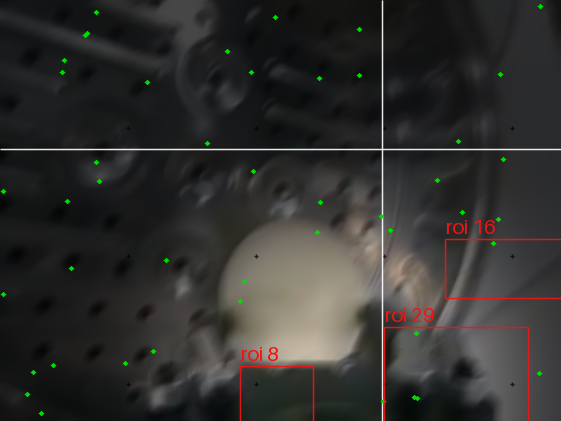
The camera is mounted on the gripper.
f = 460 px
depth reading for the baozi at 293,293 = 19.5 centimeters.
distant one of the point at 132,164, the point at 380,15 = The point at 380,15.
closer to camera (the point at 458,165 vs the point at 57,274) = The point at 57,274.
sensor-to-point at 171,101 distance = 24.2 centimeters.
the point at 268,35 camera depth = 26.3 centimeters.
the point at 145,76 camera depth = 23.4 centimeters.
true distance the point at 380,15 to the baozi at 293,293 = 18.0 centimeters.
